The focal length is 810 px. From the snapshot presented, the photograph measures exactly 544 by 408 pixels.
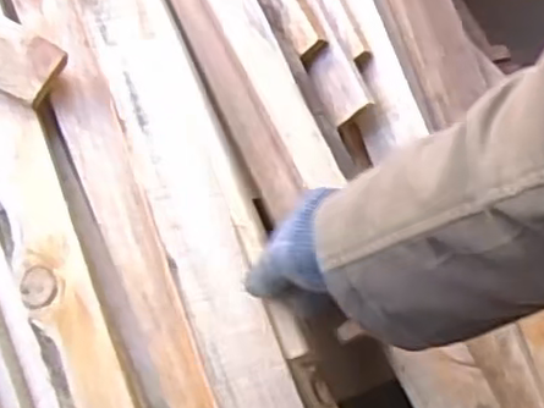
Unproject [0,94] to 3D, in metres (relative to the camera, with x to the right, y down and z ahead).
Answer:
(-0.244, -0.098, 0.717)

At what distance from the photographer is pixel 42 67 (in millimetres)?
706

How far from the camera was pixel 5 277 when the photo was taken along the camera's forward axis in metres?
0.70

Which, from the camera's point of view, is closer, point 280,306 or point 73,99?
point 280,306

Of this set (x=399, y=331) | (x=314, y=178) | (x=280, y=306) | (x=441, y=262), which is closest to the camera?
(x=441, y=262)

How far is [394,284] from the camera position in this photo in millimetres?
483

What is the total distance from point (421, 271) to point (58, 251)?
0.33m

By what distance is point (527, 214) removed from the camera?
1.263ft

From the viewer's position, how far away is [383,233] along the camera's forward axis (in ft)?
1.55

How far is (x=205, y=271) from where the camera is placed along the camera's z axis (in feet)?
2.13

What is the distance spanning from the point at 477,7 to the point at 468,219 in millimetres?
768

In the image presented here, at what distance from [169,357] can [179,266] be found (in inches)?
2.83

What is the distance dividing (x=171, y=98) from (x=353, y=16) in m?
0.20

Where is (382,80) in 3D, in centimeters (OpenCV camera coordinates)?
(10.3, -11.6, 76.7)

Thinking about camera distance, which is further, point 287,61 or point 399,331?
point 287,61

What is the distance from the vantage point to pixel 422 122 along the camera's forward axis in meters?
0.75

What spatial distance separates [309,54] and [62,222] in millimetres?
279

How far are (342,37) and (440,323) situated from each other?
36.4cm

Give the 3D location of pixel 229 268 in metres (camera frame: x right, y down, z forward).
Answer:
(-0.035, 0.051, 0.656)

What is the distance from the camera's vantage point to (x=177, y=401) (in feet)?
2.10

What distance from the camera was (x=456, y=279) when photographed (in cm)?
45.3

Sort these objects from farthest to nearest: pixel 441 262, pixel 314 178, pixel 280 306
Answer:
pixel 314 178 > pixel 280 306 > pixel 441 262

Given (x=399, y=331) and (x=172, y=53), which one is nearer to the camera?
(x=399, y=331)
